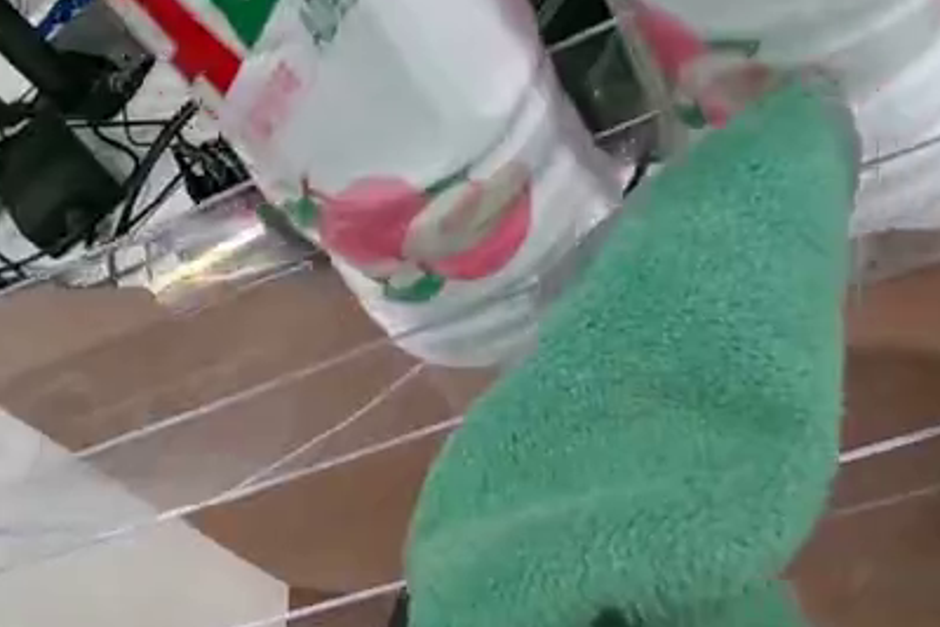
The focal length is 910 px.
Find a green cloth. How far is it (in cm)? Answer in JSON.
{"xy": [633, 487], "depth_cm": 13.1}
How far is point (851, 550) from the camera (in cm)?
34.0
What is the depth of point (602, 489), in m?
0.13
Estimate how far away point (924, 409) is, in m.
0.36
